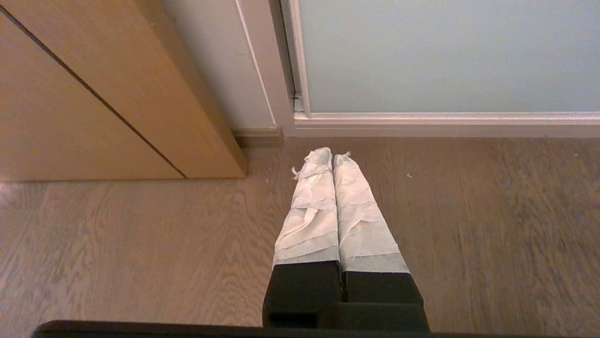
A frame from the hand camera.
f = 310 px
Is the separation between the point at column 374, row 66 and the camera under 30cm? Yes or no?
No
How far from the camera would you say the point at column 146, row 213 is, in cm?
81.4
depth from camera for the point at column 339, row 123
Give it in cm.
80.9
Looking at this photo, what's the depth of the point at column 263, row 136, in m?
0.818
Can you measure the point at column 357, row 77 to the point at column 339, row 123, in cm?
16.7
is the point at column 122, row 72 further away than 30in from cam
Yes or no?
No
